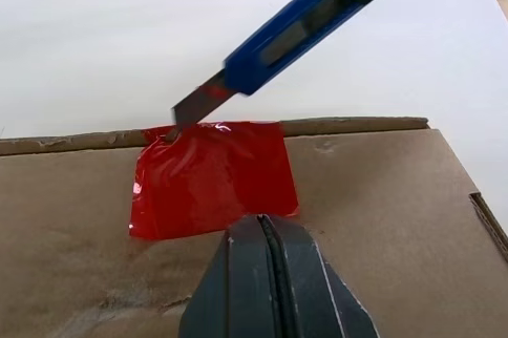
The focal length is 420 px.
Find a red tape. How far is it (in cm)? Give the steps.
Position in the image: (213, 176)
Opposite edges: (134, 186), (290, 169)
Size in pixels = √((290 − 134)² + (186 − 169)²) = 157 px
Real size ≈ 4.3 cm
Distance from the camera = focal length × real size ÷ size in pixels = 420 × 4.3 ÷ 157 = 11.5 cm
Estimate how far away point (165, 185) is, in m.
0.111
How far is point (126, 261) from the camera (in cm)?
10.3
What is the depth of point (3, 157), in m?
0.123
